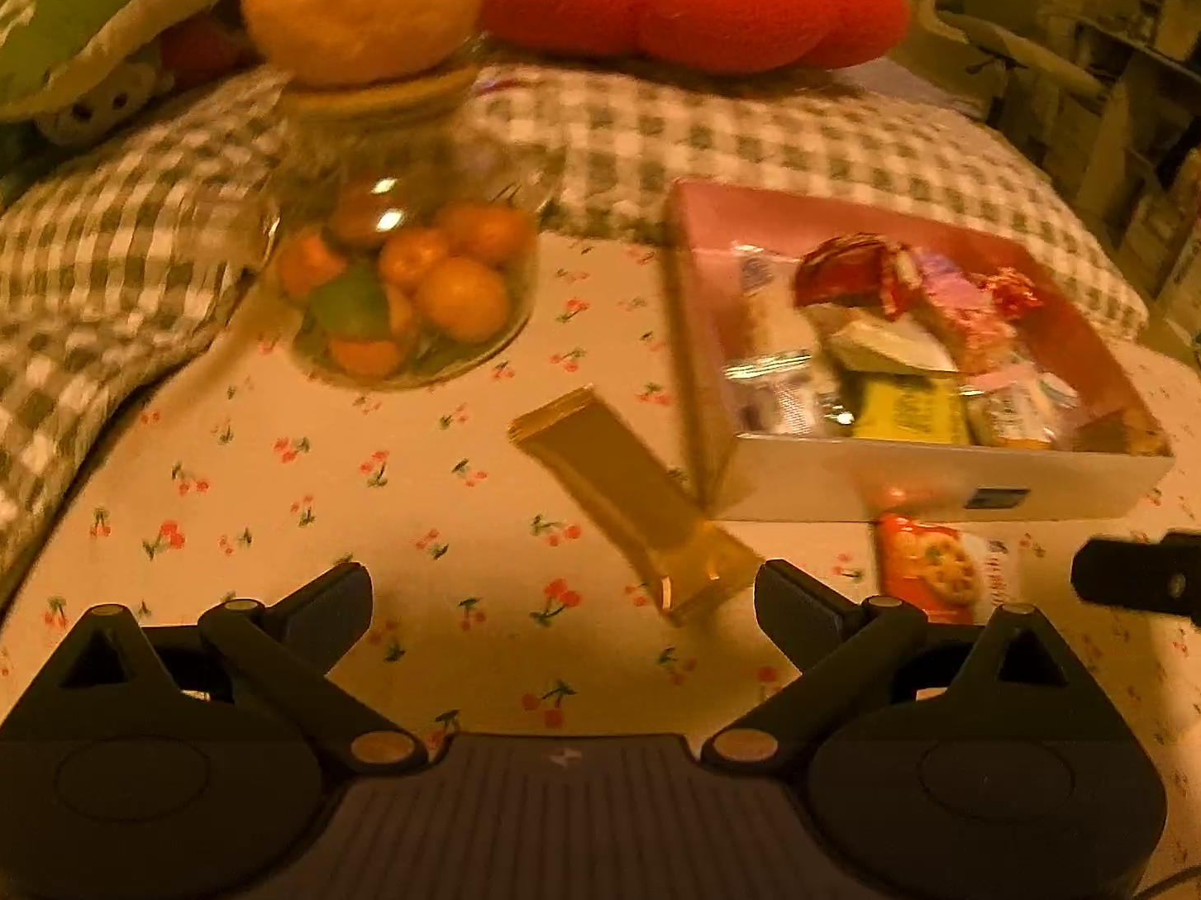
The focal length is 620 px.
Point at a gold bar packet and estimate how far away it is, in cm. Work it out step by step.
Pixel: (634, 502)
Edges: (601, 531), (669, 469)
Apparent size = sqrt((669 - 601)**2 + (531 - 469)**2) = 92 px
Actual size ~ 3.4 cm
Distance from the camera = focal length * actual size / apparent size = 620 * 3.4 / 92 = 22.9 cm
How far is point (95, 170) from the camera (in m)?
0.293
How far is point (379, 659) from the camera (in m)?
0.182
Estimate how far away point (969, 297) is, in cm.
25.2
